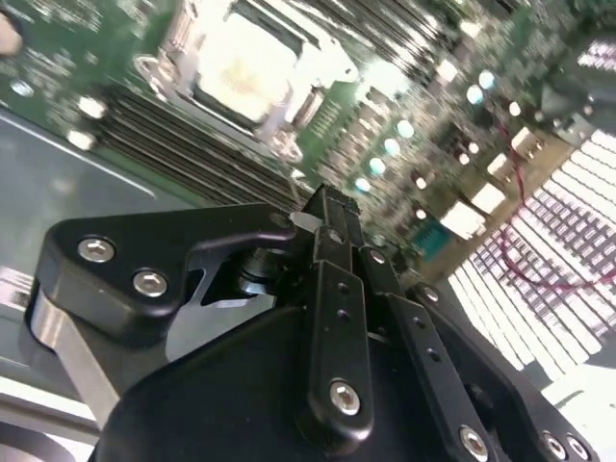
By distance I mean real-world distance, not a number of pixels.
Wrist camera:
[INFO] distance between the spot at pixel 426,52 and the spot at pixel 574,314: 145 mm
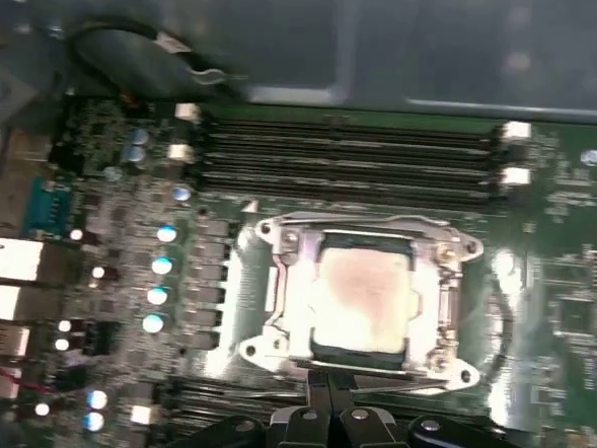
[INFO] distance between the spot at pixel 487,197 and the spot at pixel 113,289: 182 mm
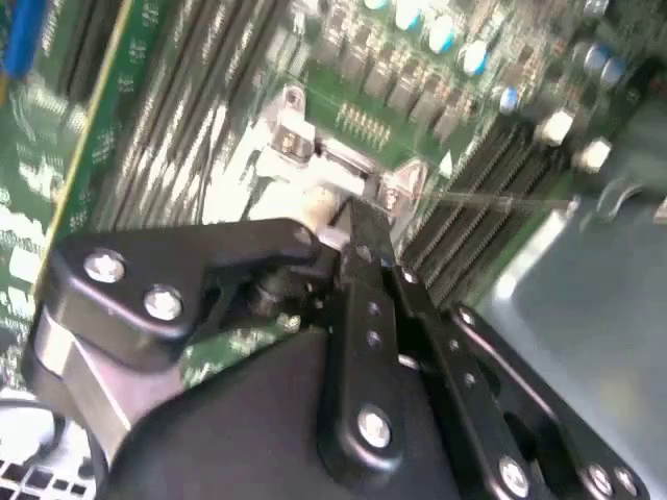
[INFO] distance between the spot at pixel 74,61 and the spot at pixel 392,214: 126 mm
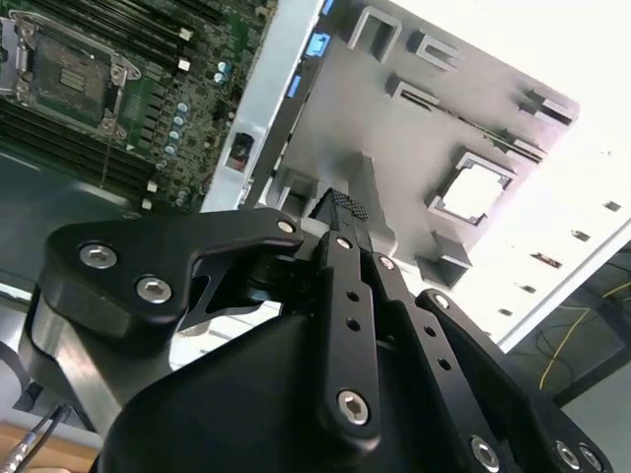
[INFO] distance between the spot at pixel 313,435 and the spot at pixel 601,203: 433 mm
